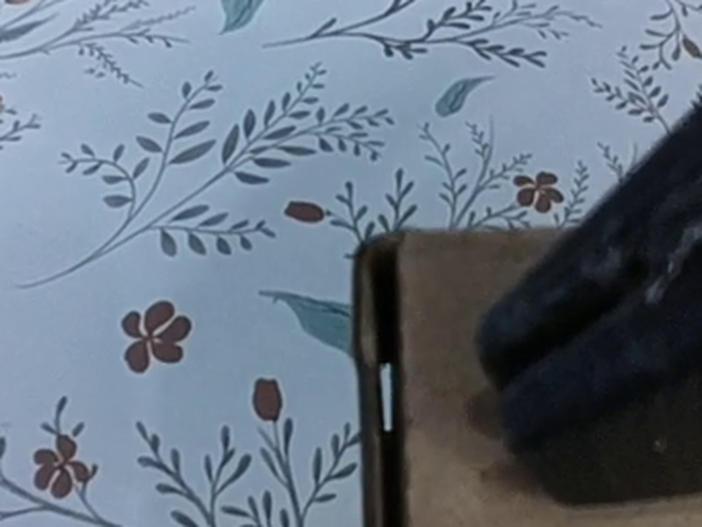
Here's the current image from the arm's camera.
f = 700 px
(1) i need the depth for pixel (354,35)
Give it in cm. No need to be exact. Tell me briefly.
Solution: From where the picture was taken, pixel (354,35) is about 21 cm away.
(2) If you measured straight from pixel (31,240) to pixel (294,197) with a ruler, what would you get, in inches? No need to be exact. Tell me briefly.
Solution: Between pixel (31,240) and pixel (294,197), the distance is 3 in.
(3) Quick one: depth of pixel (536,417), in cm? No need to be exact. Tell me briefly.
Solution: Pixel (536,417) sits 4 cm from the camera.
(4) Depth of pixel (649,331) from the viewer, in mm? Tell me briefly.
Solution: The z-distance from the camera to pixel (649,331) is 35 mm.
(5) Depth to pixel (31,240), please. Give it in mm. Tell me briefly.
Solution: The distance from the camera to pixel (31,240) is 161 mm.
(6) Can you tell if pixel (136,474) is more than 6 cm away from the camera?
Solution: yep
